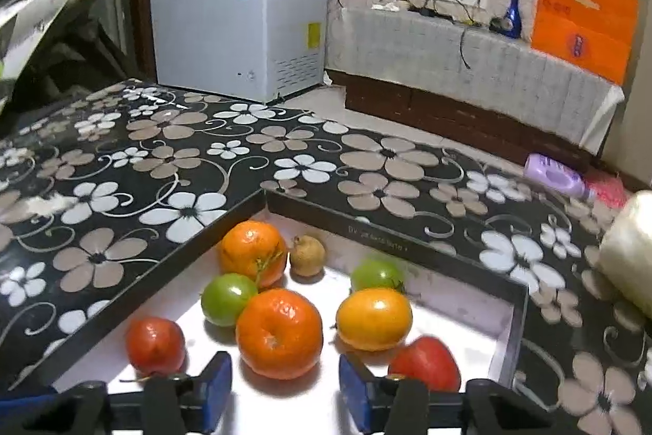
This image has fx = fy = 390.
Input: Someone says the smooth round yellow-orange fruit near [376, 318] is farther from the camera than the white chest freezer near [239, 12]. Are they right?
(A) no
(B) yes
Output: A
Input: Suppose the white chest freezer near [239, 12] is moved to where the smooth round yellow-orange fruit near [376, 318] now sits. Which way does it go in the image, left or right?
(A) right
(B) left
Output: A
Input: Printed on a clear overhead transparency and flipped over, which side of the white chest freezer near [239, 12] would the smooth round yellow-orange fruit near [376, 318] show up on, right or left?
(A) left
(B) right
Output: A
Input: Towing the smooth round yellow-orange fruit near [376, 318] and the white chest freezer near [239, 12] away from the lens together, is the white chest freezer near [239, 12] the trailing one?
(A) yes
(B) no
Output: B
